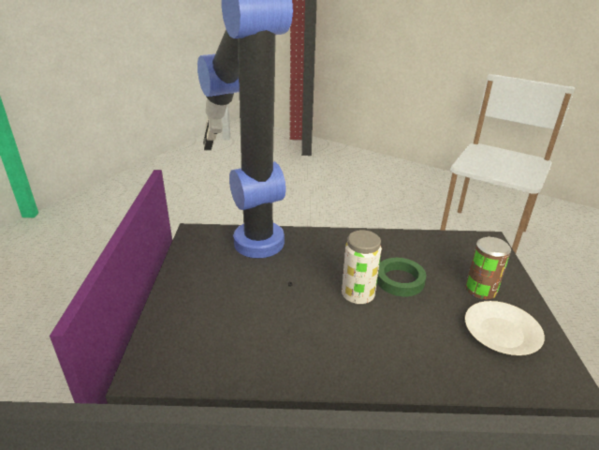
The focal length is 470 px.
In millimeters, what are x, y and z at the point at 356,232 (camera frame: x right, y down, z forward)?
(114, 16, 945)

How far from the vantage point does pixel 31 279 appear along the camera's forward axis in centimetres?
233.0

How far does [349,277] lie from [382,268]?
12.7 centimetres

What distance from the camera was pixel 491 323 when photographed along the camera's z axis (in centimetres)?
93.4

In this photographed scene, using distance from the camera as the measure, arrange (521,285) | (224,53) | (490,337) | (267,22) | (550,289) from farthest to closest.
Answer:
(550,289), (521,285), (224,53), (490,337), (267,22)

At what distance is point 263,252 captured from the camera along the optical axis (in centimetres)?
109.7

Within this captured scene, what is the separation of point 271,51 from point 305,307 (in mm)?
505

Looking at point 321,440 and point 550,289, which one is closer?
point 321,440

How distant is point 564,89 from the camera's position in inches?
92.44

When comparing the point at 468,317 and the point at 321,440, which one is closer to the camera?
the point at 321,440

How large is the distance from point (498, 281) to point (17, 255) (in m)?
2.441

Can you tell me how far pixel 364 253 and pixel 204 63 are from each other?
56.8 centimetres

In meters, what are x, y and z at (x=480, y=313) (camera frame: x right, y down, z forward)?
(0.365, 0.178, 0.948)

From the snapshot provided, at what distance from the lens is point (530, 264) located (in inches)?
98.84

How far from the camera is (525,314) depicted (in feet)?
3.078

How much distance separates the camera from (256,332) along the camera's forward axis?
90.9cm

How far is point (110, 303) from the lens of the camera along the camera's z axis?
2.848ft

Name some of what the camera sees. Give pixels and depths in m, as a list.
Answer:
- can (488, 267): 0.952 m
- plate (504, 328): 0.924 m
- jar (361, 266): 0.922 m
